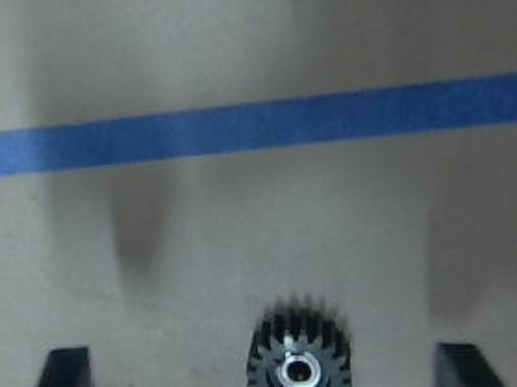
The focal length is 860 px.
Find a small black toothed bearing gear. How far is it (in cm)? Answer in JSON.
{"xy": [297, 362], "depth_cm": 18.3}
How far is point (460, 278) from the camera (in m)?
0.18
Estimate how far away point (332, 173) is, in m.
0.18
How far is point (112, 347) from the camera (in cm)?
19.1
